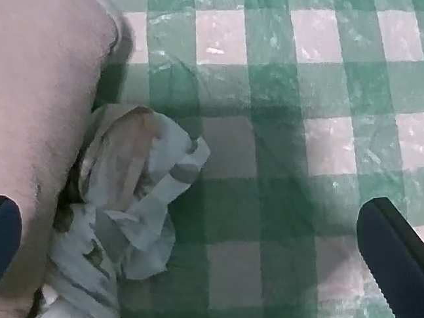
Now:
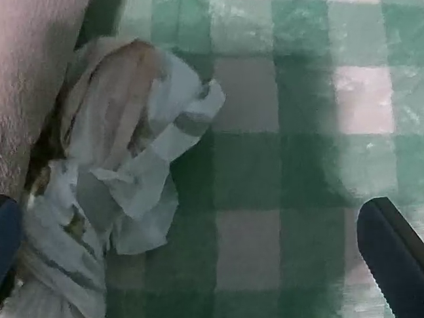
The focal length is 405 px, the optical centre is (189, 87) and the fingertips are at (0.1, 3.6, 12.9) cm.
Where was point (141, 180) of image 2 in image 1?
[145, 219]
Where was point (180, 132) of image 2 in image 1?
[175, 180]
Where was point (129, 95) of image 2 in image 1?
[134, 151]
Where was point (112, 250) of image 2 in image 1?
[123, 276]
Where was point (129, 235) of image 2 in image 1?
[136, 264]
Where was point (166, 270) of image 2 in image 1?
[168, 292]
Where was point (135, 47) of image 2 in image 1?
[138, 112]
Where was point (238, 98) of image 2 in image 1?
[221, 151]
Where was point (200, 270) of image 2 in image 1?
[196, 292]
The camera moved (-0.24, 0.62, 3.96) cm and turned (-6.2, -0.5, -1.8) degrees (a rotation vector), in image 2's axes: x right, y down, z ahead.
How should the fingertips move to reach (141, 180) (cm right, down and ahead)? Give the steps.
Same point in image 1: (145, 219)
Lens distortion: small
With the camera's turn undone = (145, 219) rotated by (6.2, 0.5, 1.8) degrees = (146, 171)
Shift in y = 171 - 180 = -9 px, too small to triangulate
Depth ~ 14.4 cm
Right of the camera = (x - centre x) * depth / focal length = (141 - 189) * 14.4 / 405 = -1.7 cm
Down from the camera = (y - centre y) * depth / focal length = (180 - 87) * 14.4 / 405 = 3.3 cm
From the fingertips = (right, down, depth) - fingertips = (-1.7, 3.3, 14.4) - (0.1, 3.6, 12.9) = (-1.8, -0.3, 1.5) cm
Between the fingers? no
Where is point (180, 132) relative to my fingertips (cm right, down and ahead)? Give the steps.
Same point in image 1: (175, 180)
Lens distortion: small
With the camera's turn undone = (175, 180) rotated by (6.2, 0.5, 1.8) degrees = (177, 134)
Shift in x = 177 - 180 = -3 px, too small to triangulate
Depth ~ 14.7 cm
Right of the camera = (x - centre x) * depth / focal length = (180 - 189) * 14.7 / 405 = -0.3 cm
Down from the camera = (y - centre y) * depth / focal length = (132 - 87) * 14.7 / 405 = 1.6 cm
From the fingertips = (right, down, depth) - fingertips = (-0.3, 1.6, 14.7) - (0.1, 3.6, 12.9) = (-0.4, -2.0, 1.8) cm
Between the fingers? no
